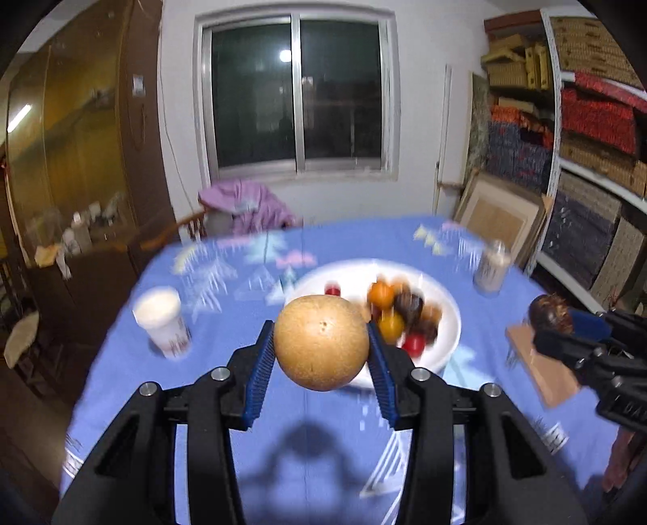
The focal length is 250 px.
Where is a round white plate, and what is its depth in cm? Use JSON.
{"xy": [354, 274], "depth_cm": 44.4}
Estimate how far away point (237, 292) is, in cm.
44.3
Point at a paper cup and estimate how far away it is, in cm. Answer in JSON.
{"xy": [156, 310], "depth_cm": 29.2}
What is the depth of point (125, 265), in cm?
83.2
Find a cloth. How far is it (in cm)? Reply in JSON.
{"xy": [257, 210], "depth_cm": 108.4}
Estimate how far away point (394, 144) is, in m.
1.365
